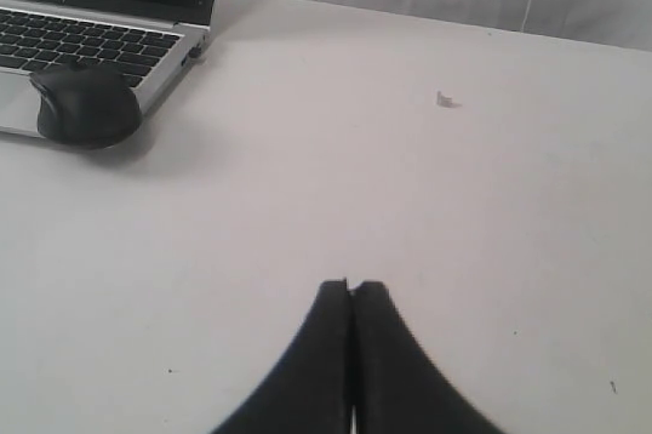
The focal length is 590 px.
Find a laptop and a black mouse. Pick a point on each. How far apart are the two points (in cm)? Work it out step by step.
Laptop: at (79, 22), depth ≈ 55.3 cm
Black mouse: at (86, 104), depth ≈ 40.0 cm
Gap across the image ≈ 11.6 cm
Depth gap = 55.3 - 40.0 = 15.3 cm
Total distance = √(gap across the image² + depth gap²) = √(11.6² + 15.3²) = 19.2 cm
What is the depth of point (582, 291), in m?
0.36
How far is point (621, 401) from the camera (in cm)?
30.4
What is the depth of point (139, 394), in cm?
27.7
